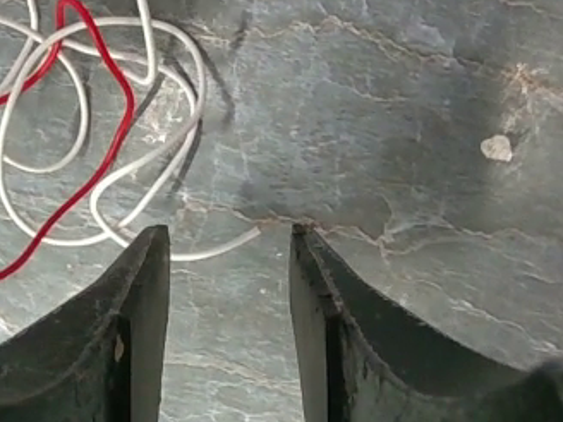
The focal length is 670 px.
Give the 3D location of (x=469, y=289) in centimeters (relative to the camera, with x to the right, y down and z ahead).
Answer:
(4.6, 1.9, 16.8)

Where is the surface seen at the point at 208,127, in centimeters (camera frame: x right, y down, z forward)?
(-1.9, -2.1, 17.0)

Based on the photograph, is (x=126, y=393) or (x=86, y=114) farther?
(x=86, y=114)

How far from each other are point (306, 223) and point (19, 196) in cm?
8.4

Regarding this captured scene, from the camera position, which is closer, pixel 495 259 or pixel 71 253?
pixel 495 259

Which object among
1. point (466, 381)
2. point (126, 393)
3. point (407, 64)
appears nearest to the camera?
point (466, 381)

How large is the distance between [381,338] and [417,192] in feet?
0.261

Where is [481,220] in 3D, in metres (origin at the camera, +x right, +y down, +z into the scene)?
(0.047, 0.002, 0.162)

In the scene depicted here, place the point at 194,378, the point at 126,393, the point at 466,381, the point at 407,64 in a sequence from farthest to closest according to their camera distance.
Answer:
1. the point at 194,378
2. the point at 407,64
3. the point at 126,393
4. the point at 466,381

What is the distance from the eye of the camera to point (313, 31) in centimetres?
15.6

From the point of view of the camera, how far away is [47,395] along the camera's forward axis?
63 mm

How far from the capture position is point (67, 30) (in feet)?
0.547

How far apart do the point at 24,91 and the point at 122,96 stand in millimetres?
30

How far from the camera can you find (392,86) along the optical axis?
6.17 inches

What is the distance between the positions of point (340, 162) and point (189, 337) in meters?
0.068

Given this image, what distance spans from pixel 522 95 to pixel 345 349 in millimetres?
87

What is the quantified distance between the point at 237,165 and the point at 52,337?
0.296 ft

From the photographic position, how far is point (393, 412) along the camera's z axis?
0.215 ft

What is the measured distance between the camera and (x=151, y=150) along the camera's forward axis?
0.174 m

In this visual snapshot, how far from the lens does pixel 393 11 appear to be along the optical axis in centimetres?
15.1

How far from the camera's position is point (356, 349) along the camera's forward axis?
8.6 centimetres

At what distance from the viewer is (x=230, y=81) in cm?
16.5

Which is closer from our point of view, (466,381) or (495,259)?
(466,381)
